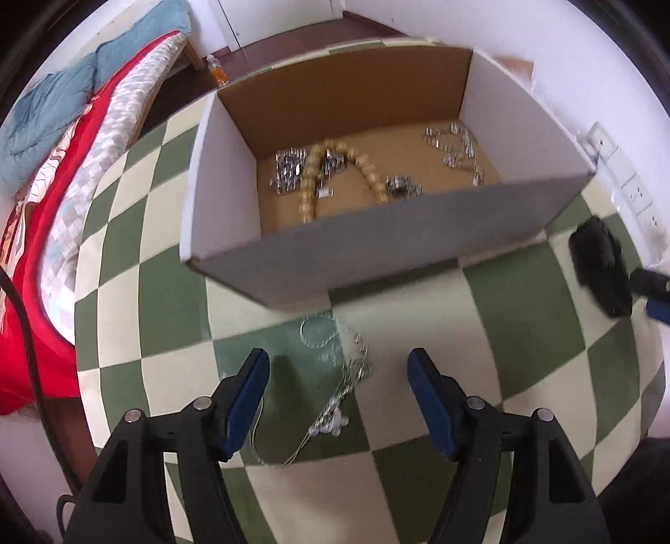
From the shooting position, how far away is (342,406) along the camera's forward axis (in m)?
0.122

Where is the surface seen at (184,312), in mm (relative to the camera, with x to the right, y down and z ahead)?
(-102, 19, 150)

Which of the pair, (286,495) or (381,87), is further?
(381,87)

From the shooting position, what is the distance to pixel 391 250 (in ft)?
0.344

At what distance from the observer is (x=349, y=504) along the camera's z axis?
10.4 cm

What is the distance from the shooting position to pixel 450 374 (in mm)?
118

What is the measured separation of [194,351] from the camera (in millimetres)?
141

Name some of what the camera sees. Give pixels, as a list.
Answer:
- fine silver chain necklace [333,420]

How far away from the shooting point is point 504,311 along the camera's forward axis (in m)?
0.122

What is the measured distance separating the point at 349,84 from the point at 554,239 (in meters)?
0.172

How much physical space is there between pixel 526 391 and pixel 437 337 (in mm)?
67

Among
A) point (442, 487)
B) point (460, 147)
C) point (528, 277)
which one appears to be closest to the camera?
point (442, 487)

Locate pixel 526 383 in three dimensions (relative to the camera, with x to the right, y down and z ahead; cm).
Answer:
(10.7, 5.6, 10.8)

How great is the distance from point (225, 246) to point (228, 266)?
0.069ft

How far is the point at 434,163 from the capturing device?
153 mm

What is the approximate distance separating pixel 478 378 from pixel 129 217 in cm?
31.7

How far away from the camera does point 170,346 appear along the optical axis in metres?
0.145

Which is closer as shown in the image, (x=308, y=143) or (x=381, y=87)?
(x=381, y=87)
